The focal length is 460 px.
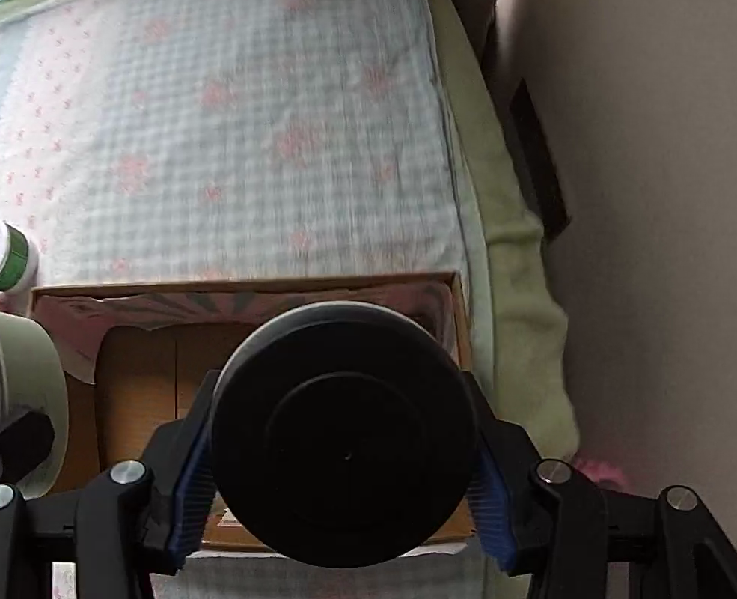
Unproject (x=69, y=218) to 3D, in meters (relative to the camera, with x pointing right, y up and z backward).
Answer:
(-0.303, 0.078, -0.391)

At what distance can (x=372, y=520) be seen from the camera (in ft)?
0.25

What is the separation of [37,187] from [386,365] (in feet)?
1.65

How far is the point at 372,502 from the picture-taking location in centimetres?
7.6

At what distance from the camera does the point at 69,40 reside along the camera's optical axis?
44.3cm

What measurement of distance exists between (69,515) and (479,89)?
1.659 feet

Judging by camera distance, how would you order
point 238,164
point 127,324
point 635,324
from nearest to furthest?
1. point 127,324
2. point 238,164
3. point 635,324

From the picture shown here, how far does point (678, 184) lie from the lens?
35.7 centimetres

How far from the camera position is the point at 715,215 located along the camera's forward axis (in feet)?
1.02

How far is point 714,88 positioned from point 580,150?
0.843ft

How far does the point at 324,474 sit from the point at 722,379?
0.41m

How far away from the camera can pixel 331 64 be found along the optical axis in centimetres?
43.1

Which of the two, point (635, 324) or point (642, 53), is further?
point (635, 324)

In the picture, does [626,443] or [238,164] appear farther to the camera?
[626,443]

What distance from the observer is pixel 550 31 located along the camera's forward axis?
525 millimetres

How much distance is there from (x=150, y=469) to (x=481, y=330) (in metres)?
0.32

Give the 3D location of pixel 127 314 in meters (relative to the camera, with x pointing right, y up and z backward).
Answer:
(-0.184, -0.014, -0.319)

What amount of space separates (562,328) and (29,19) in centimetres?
81.3

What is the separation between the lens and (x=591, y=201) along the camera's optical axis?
0.53 meters

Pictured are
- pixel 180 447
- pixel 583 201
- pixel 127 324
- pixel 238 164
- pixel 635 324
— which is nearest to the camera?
pixel 180 447

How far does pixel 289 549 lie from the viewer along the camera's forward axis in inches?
2.99

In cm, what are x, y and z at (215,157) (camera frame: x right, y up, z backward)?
(-14.4, 13.4, -40.5)

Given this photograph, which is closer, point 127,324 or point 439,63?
point 127,324
